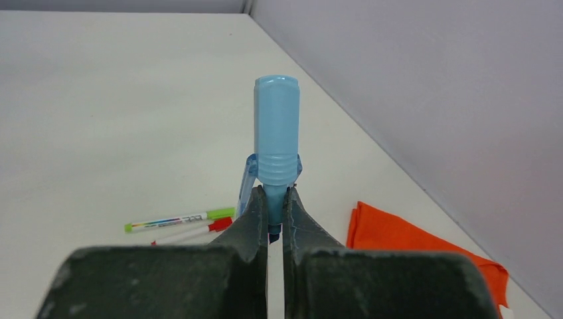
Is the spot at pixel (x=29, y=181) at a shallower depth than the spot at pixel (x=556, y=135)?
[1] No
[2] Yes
[2]
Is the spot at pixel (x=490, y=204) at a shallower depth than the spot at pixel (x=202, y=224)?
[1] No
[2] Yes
[1]
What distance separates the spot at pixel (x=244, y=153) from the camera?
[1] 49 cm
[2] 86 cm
[1]
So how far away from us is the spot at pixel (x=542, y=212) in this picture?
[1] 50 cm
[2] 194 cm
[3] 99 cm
[1]
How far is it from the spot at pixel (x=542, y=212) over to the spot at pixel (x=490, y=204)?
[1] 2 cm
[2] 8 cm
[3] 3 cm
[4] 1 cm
[2]
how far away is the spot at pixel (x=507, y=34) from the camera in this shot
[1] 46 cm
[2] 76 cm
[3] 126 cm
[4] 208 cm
[1]
